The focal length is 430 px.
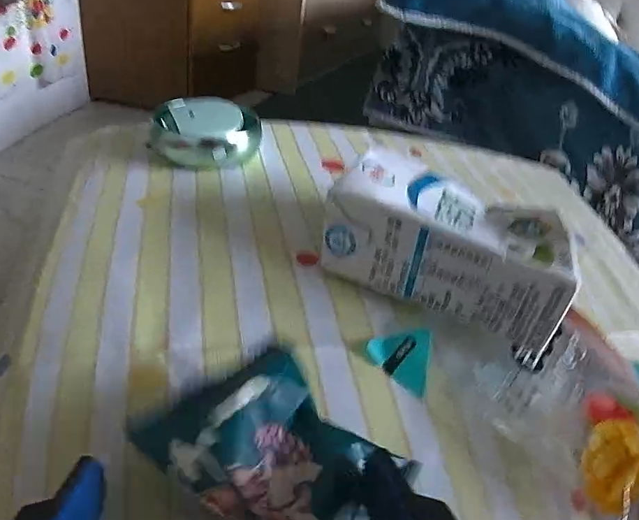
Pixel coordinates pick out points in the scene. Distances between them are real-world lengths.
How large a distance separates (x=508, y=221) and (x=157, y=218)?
0.556 feet

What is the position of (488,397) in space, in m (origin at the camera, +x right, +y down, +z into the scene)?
(0.068, 0.049, 0.154)

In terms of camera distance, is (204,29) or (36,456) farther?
(204,29)

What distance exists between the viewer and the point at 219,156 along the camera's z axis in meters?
0.238

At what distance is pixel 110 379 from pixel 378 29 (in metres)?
2.381

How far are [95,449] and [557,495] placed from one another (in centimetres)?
17.2

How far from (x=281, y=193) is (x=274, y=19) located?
1359 millimetres

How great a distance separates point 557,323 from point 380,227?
0.082m

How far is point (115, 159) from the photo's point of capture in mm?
245

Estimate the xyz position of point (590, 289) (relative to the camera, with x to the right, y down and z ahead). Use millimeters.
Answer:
(180, 8, 244)

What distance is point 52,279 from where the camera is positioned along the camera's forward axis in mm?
163

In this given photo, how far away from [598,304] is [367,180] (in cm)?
17.6

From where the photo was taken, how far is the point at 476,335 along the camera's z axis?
6.91 inches

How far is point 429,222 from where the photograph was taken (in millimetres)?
161

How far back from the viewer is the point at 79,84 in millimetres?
1224

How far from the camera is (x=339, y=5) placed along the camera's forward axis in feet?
5.060

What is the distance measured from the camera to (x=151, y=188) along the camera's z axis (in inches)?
8.80

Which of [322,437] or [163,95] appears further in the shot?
[163,95]

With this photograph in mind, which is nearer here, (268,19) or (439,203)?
(439,203)

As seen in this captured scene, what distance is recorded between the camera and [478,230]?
6.64 inches

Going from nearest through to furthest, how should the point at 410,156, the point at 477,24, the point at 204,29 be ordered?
the point at 410,156 → the point at 477,24 → the point at 204,29

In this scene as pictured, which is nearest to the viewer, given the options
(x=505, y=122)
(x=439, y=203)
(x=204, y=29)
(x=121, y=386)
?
(x=121, y=386)

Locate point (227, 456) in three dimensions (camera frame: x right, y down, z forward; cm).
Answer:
(-2.3, 5.0, 10.0)
